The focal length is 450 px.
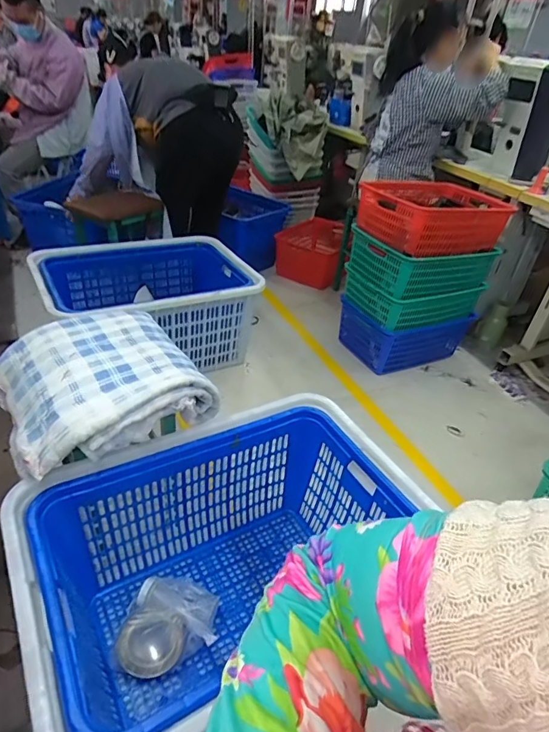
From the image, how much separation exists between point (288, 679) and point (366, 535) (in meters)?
0.093

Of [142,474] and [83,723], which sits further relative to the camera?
[142,474]

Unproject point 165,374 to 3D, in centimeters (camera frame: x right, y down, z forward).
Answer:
(-25.1, 2.2, 103.2)

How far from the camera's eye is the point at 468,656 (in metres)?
0.183

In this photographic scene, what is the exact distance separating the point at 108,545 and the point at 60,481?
0.254m

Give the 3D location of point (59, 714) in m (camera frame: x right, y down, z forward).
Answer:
(-0.303, 0.493, 0.606)

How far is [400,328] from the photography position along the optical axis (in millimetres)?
1962

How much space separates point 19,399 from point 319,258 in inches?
79.18

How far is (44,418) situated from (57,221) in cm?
186.9

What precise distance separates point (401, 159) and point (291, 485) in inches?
67.50

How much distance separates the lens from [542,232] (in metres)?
2.141

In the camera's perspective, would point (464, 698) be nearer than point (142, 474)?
Yes

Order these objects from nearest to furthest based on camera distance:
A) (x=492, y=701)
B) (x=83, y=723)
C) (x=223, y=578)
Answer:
(x=492, y=701) → (x=83, y=723) → (x=223, y=578)

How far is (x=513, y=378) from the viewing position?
85.60 inches

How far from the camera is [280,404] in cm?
120.2

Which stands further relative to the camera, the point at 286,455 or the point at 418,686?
the point at 286,455

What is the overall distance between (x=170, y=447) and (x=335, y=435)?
1.364 feet

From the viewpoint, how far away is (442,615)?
0.642 feet

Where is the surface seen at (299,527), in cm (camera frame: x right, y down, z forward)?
(7.5, 49.5, 134.1)

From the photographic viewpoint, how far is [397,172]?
227.6cm

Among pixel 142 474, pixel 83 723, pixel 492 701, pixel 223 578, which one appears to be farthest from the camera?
pixel 223 578

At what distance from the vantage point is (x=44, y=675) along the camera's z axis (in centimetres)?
64.8

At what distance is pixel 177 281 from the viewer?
216.7cm
